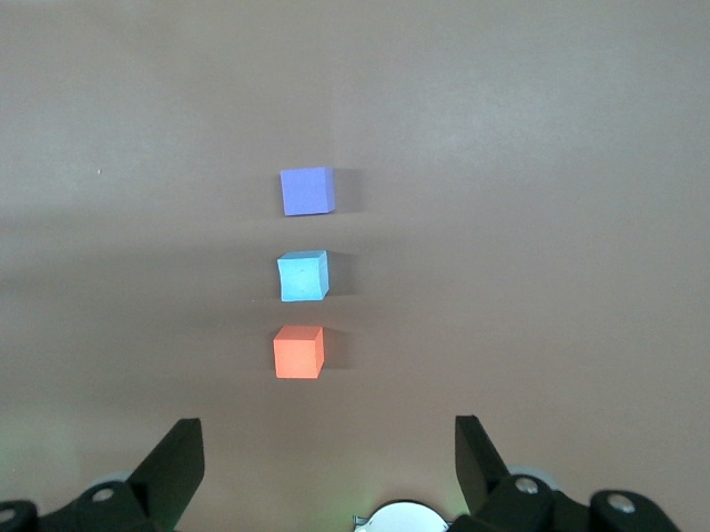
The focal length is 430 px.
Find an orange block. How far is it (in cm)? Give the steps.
Pixel: (300, 351)
Edge pixels: (298, 326), (298, 377)
Apparent size = 377 − 326 = 51 px
True size ≈ 7.8 cm
Distance = focal length × true size / apparent size = 430 × 7.8 / 51 = 65.8 cm
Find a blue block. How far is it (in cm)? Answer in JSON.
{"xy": [302, 268], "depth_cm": 59.2}
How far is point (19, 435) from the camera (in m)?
0.803
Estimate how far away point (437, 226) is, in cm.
61.7
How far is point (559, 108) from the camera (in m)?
0.562
